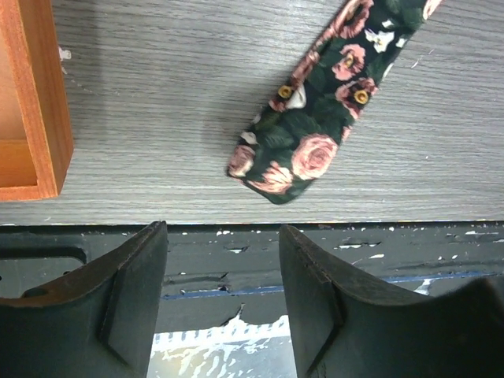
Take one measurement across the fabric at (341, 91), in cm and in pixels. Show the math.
True span ≈ 4.2 cm
Opposite edges: (299, 63), (364, 107)
Span in the image = √((364 - 299)² + (107 - 63)²) = 78 px
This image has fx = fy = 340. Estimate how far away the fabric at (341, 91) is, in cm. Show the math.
Distance = focal length × true span / span in the image = 340 × 4.2 / 78 = 18.3 cm
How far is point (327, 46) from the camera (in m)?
0.173
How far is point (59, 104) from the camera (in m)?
0.148
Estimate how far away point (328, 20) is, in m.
0.172
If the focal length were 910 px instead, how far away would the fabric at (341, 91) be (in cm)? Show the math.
Distance = focal length × true span / span in the image = 910 × 4.2 / 78 = 49.0 cm
